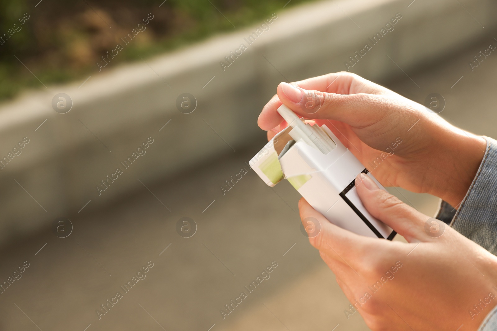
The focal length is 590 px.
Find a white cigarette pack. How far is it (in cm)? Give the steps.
Pixel: (321, 179)
Endpoints: (269, 141), (394, 235)
Size in pixels = √((394 − 269)² + (235 − 141)²) = 156 px
Actual size ≈ 8.3 cm
Depth = focal length × actual size ÷ size in pixels = 590 × 8.3 ÷ 156 = 31.4 cm
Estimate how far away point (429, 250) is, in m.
0.304
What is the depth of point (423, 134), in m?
0.372
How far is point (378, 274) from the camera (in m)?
0.299
